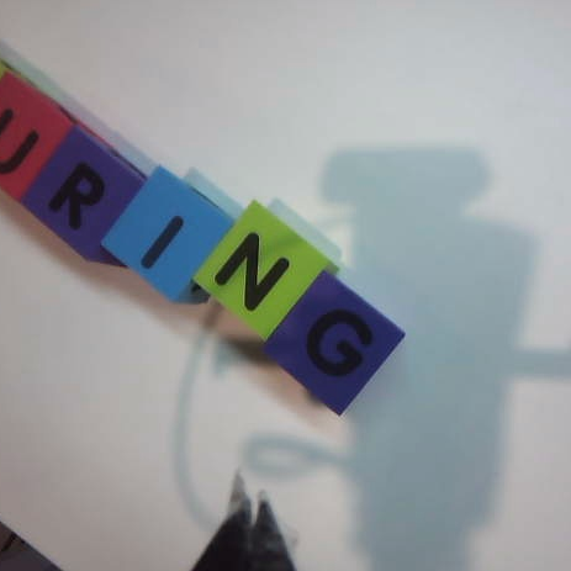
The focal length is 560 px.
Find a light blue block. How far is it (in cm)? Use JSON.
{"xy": [164, 236], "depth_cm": 28.2}
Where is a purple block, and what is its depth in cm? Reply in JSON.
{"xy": [334, 340], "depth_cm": 26.6}
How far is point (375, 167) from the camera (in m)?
0.317
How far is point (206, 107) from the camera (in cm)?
33.4
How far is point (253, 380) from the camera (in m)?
0.324
